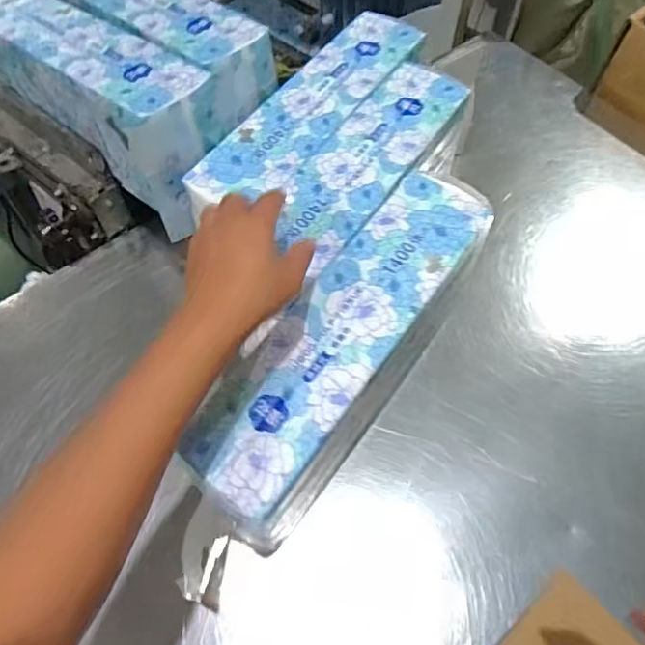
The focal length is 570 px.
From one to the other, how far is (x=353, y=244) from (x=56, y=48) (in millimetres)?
392

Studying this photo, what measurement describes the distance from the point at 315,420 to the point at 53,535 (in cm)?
20.3

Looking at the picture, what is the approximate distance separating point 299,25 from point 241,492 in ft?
5.803

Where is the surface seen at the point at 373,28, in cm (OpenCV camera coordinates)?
(6.1, -35.5, 66.2)

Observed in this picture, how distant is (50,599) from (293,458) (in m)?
0.186

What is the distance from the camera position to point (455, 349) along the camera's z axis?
645 mm

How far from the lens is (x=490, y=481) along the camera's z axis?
566mm

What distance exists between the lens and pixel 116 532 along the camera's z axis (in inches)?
11.53

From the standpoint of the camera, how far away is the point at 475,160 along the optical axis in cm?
77.0

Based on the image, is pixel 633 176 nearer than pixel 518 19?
Yes

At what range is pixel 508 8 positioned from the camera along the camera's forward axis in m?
1.415

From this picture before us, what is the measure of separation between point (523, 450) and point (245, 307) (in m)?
0.361

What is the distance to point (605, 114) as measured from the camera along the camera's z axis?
2.762 feet

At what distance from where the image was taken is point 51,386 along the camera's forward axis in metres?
0.612

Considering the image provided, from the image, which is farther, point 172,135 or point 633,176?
point 633,176

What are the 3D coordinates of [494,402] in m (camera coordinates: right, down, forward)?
(0.183, 0.083, 0.614)

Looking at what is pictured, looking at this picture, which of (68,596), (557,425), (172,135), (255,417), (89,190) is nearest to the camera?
(68,596)

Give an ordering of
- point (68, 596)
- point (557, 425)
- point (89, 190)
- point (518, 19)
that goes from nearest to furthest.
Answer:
point (68, 596)
point (557, 425)
point (89, 190)
point (518, 19)

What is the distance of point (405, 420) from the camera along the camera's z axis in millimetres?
591

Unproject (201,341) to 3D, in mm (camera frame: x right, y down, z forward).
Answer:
(-73, 11, 340)

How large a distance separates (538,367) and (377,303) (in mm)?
265

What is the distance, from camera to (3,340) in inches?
24.95

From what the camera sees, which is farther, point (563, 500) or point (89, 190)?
point (89, 190)
